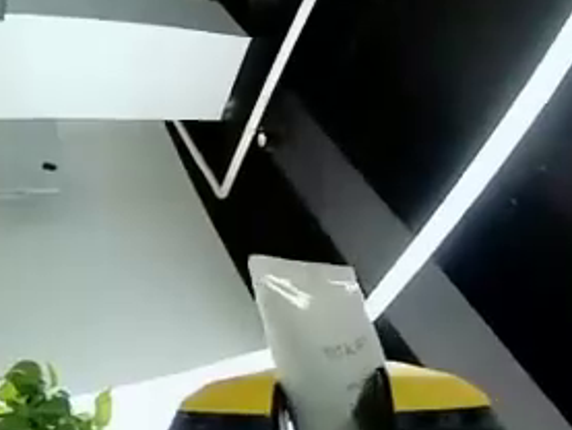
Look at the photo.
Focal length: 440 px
In the actual world, pixel column 496, row 98 is how far from pixel column 271, row 67, in meters? Return JSON.
=> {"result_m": 1.68}
For this image, determine the depth of pixel column 502, row 69. Use meters. Return JSON.
=> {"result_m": 1.72}
From the camera, how far is pixel column 193, row 234, in meters? Return JSON.
=> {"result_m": 3.39}
What's the 3D distance pixel column 193, row 234 to pixel column 98, row 269, in meters? Return JSON.
=> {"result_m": 0.87}
How far off is pixel column 124, row 156 from whoever took this picture, in meters? Return JSON.
=> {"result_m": 3.60}
